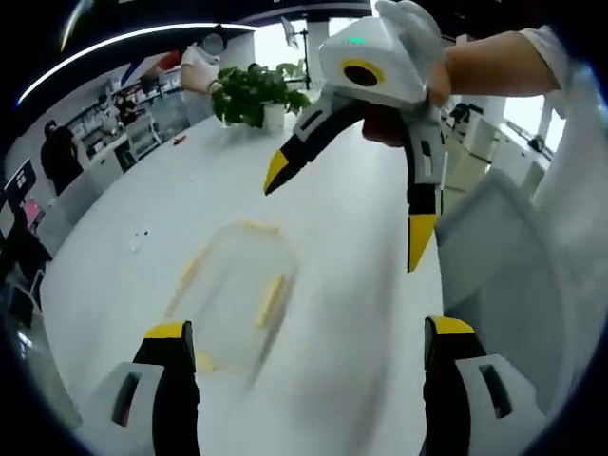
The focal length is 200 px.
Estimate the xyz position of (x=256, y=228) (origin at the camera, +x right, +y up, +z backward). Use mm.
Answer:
(-93, 0, -354)

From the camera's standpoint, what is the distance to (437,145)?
0.396ft

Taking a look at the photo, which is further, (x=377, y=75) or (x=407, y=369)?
(x=407, y=369)

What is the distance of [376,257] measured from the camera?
0.994 ft

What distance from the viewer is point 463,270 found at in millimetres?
265

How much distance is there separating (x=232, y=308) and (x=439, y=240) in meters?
0.387

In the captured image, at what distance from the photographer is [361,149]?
57.6 cm

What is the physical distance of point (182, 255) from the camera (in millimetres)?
312

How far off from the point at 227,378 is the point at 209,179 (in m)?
0.472

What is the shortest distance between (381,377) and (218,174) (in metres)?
0.564

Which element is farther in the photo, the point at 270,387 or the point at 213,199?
the point at 213,199

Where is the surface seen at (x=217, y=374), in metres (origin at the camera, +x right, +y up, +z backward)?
(-0.114, -0.181, -0.181)

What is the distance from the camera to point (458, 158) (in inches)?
90.49

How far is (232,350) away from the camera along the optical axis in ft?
0.680

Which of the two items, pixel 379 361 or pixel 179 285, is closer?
pixel 379 361

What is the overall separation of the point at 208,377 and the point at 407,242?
1.212 ft

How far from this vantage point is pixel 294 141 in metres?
0.183

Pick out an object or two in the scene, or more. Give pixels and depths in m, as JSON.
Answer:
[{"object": "food container", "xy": [233, 290], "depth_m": 0.268}, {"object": "potted plant", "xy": [255, 90], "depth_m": 0.529}, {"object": "white counter", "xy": [351, 237], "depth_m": 0.332}]
